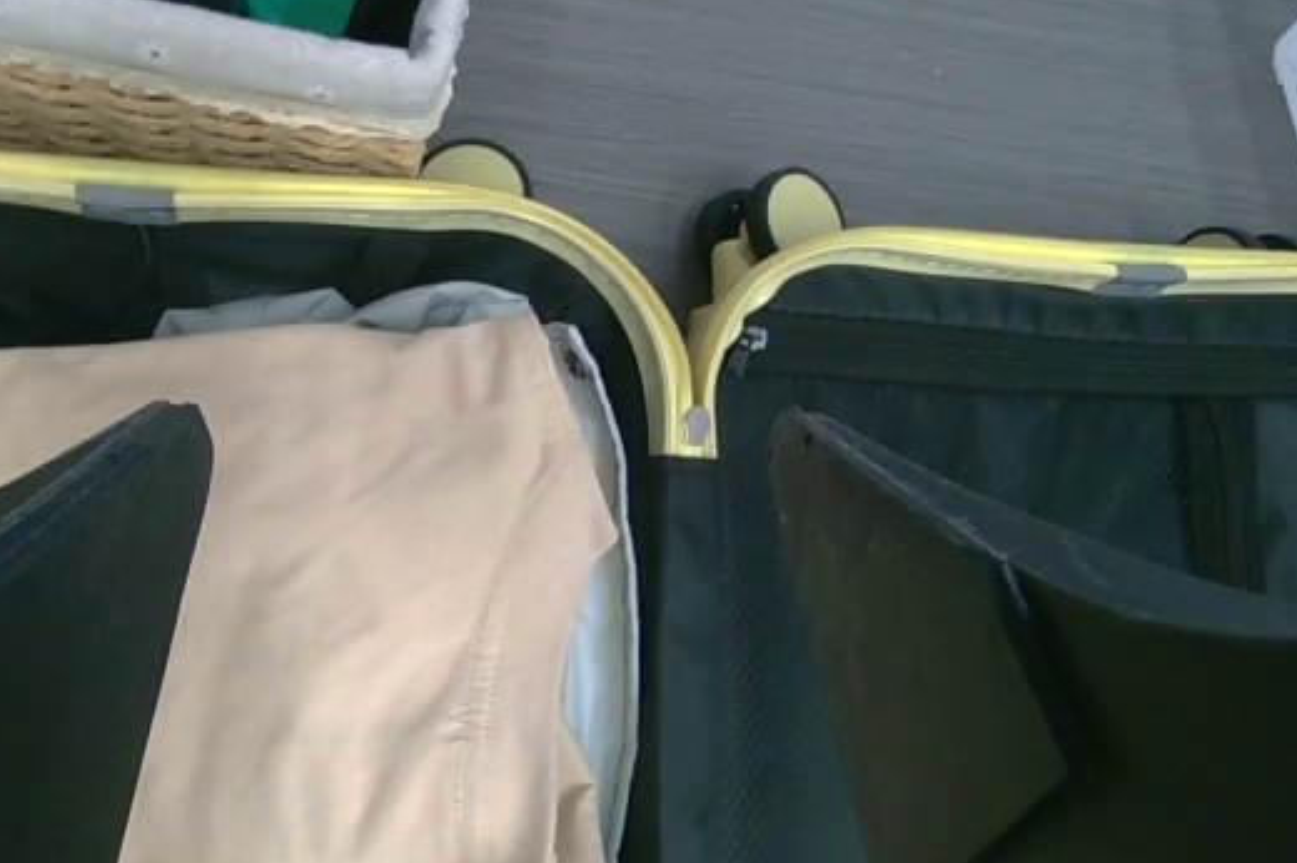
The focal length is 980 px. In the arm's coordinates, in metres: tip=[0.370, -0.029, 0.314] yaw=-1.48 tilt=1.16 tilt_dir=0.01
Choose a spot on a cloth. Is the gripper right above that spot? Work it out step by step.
Cloth: at (355, 742)
Spot straight below the gripper: (399, 508)
Error right in the image ≈ -0.010 m
Error up in the image ≈ -0.067 m
Image right, in the arm's axes = (cos(yaw), sin(yaw)) = (cos(-1.48), sin(-1.48)) = (0.091, -0.996)
Image up, in the arm's axes = (-sin(yaw), cos(yaw)) = (0.996, 0.091)
Move = error right * image right + error up * image up = -0.010 * (0.091, -0.996) + (-0.067) * (0.996, 0.091) = (-0.068, 0.004) m
New position = tip + move = (0.370, -0.029) + (-0.068, 0.004) = (0.302, -0.025) m
Distance to move = sqrt((-0.068)^2 + 0.004^2) = 0.068 m
Lined up (within 0.02 m)? 0.068 >= 0.02, so no
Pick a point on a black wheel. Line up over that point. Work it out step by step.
Black wheel: at (794, 210)
Spot straight below the gripper: (399, 508)
Error right in the image ≈ 0.173 m
Error up in the image ≈ 0.132 m
Image right, in the arm's axes = (cos(yaw), sin(yaw)) = (cos(-1.48), sin(-1.48)) = (0.091, -0.996)
Image up, in the arm's axes = (-sin(yaw), cos(yaw)) = (0.996, 0.091)
Move = error right * image right + error up * image up = 0.173 * (0.091, -0.996) + 0.132 * (0.996, 0.091) = (0.147, -0.160) m
New position = tip + move = (0.370, -0.029) + (0.147, -0.160) = (0.517, -0.189) m
Distance to move = sqrt(0.147^2 + (-0.160)^2) = 0.217 m
Lined up before the move (within 0.02 m)? 0.217 >= 0.02, so no
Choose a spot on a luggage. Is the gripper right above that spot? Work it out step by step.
Luggage: at (1103, 390)
Spot straight below the gripper: (399, 508)
Error right in the image ≈ 0.302 m
Error up in the image ≈ 0.055 m
Image right, in the arm's axes = (cos(yaw), sin(yaw)) = (cos(-1.48), sin(-1.48)) = (0.091, -0.996)
Image up, in the arm's axes = (-sin(yaw), cos(yaw)) = (0.996, 0.091)
Move = error right * image right + error up * image up = 0.302 * (0.091, -0.996) + 0.055 * (0.996, 0.091) = (0.082, -0.296) m
New position = tip + move = (0.370, -0.029) + (0.082, -0.296) = (0.452, -0.325) m
Distance to move = sqrt(0.082^2 + (-0.296)^2) = 0.307 m
Lined up (within 0.02 m)? 0.307 >= 0.02, so no
